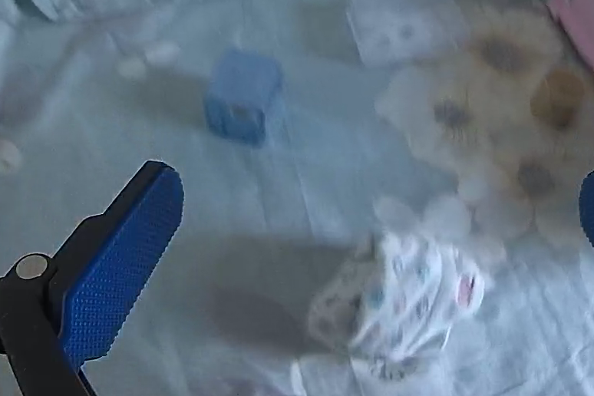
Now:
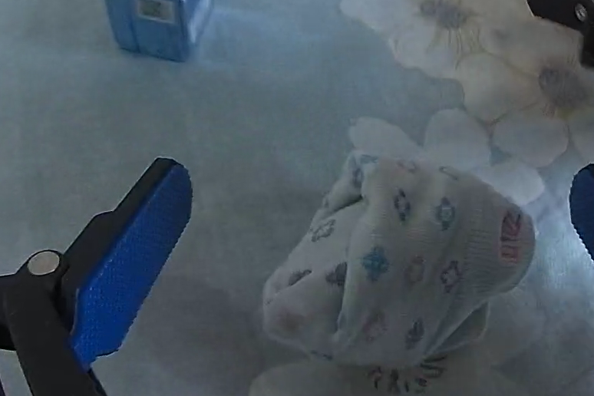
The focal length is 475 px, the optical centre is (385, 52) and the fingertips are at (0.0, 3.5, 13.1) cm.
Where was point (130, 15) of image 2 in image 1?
[222, 111]
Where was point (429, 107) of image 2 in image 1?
[431, 190]
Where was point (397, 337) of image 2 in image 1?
[386, 343]
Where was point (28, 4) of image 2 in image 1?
[133, 85]
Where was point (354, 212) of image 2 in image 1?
[371, 269]
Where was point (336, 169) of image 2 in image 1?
[360, 232]
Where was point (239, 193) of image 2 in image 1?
[295, 243]
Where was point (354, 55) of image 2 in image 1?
[381, 147]
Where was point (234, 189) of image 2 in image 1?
[292, 240]
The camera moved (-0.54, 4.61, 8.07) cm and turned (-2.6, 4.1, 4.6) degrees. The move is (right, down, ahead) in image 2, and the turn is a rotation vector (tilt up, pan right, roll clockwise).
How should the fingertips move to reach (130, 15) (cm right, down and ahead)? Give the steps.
Same point in image 1: (222, 111)
Lens distortion: too large to triangulate
Estimated depth ≈ 16.8 cm
Right of the camera ≈ -10.1 cm
Down from the camera ≈ -1.5 cm
From the fingertips = (right, down, depth) - fingertips = (-10.1, -1.5, 16.8) - (0.0, 3.5, 13.1) = (-10.1, -5.0, 3.7) cm
Is that point where the fingertips would close? no
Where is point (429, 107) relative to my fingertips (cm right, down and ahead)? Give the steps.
Same point in image 1: (431, 190)
Lens distortion: too large to triangulate
Estimated depth ≈ 20.3 cm
Right of the camera = (x - centre x) × depth / focal length = (429 - 385) × 20.3 / 475 = 1.9 cm
Down from the camera = (y - centre y) × depth / focal length = (107 - 52) × 20.3 / 475 = 2.4 cm
From the fingertips = (right, down, depth) - fingertips = (1.9, 2.4, 20.3) - (0.0, 3.5, 13.1) = (1.9, -1.1, 7.2) cm
Is that point where the fingertips would close? no
